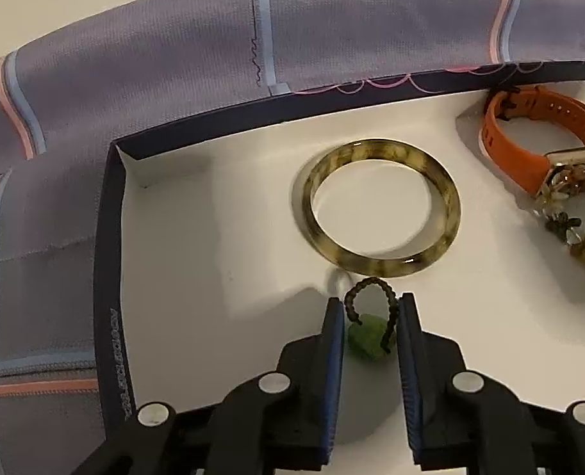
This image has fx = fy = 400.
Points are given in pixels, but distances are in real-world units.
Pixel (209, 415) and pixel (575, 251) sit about 14.8 cm from each other.
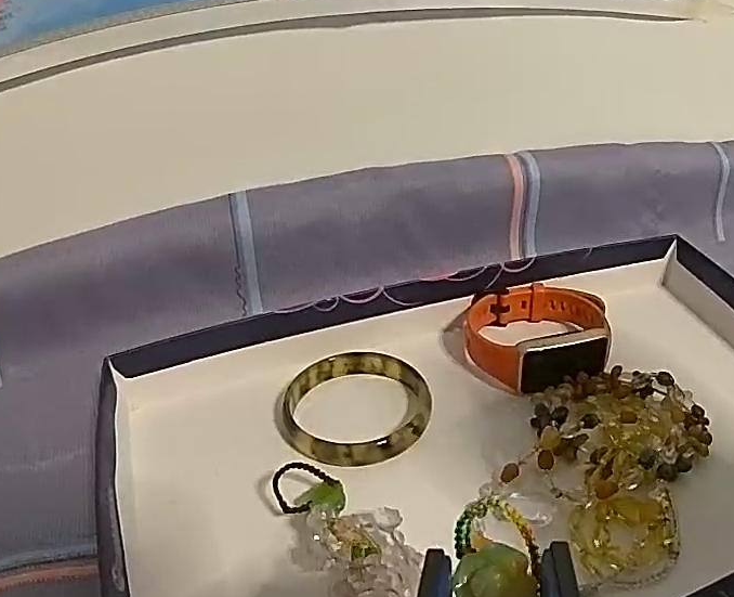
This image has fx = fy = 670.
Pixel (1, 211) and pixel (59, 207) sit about 3.5 cm from each other.
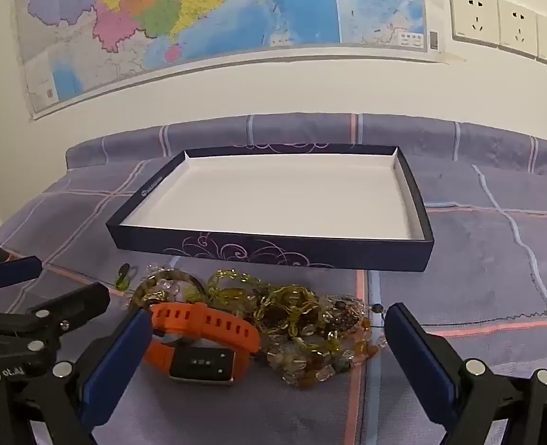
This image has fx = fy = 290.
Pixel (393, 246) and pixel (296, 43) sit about 34.4 cm from each other.
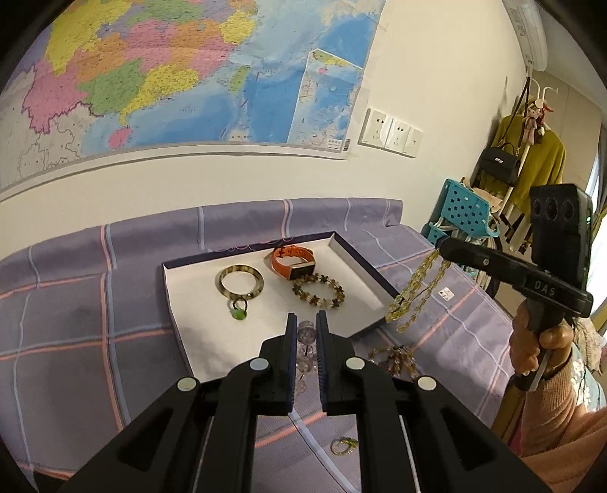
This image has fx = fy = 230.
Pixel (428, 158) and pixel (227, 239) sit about 66.7 cm from each other.
